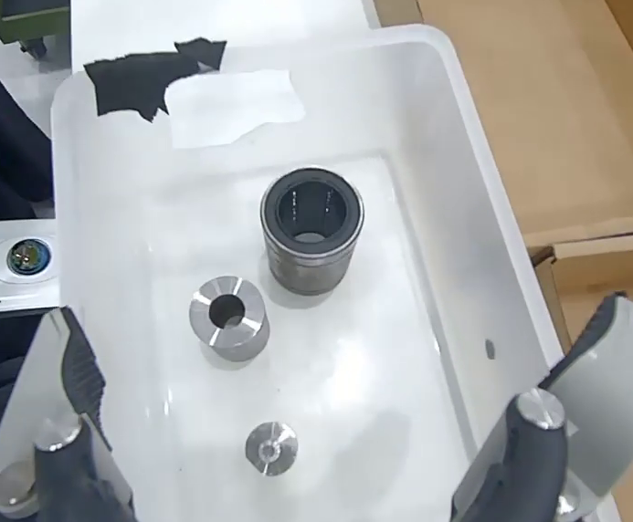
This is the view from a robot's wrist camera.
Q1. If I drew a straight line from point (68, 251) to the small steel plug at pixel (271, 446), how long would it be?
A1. 14.3 cm.

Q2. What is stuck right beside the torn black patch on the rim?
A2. A torn white patch

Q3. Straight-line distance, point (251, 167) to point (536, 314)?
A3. 20.1 cm.

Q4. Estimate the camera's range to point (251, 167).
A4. 29.8 cm.

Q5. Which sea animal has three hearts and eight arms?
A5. An octopus

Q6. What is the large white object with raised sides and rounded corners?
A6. A plastic bin

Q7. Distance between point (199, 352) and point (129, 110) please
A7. 13.9 cm.

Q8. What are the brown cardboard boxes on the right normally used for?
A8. They are normally used for packing, storing or shipping goods.

